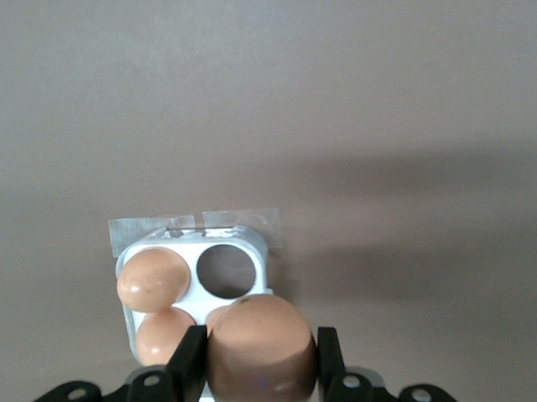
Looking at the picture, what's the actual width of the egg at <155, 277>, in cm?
~4.2 centimeters

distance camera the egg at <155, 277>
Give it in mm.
~239 millimeters

